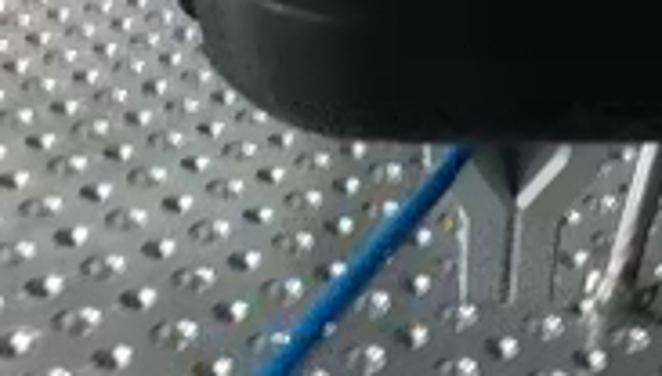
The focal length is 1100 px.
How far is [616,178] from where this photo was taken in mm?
309

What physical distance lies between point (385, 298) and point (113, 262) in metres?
0.06

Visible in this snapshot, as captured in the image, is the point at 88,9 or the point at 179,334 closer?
the point at 179,334

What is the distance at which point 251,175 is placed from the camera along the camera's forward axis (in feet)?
0.96

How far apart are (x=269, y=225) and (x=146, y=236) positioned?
3.0 cm

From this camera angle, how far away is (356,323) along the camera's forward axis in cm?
24.2

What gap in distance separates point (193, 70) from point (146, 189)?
0.231 ft

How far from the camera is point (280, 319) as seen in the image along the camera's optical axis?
0.791ft

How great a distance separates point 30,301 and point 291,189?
0.248 feet

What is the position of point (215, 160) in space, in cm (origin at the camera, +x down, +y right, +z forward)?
(-0.7, -3.1, 29.7)

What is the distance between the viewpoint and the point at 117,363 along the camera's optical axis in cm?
22.8

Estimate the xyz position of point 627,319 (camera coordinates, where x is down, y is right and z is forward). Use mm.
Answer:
(31, 70, 253)

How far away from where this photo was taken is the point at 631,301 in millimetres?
259

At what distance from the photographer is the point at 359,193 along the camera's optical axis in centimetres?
28.9

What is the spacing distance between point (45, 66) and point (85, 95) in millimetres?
22

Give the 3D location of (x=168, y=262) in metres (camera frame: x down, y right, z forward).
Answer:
(0.017, -0.037, 0.255)

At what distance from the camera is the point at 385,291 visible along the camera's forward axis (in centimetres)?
25.4

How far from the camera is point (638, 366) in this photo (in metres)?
0.24

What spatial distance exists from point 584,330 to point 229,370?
8.2 cm
